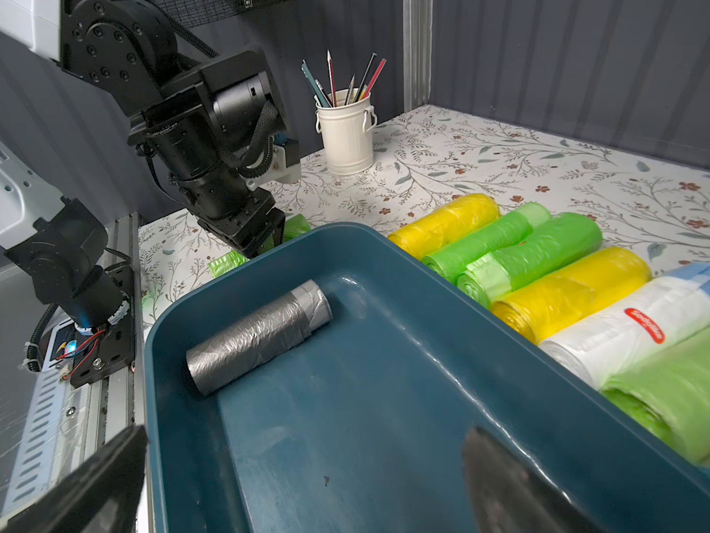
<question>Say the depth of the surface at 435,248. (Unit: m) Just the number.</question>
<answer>0.367</answer>
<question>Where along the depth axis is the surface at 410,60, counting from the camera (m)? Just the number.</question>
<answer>0.794</answer>
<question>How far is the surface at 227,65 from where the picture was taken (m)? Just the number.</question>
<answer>0.233</answer>
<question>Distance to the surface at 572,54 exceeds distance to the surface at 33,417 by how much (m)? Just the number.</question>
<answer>0.264</answer>
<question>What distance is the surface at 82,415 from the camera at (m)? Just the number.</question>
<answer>0.292</answer>
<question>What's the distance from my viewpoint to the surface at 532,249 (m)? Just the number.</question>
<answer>0.341</answer>
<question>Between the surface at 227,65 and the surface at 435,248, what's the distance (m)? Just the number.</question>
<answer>0.260</answer>
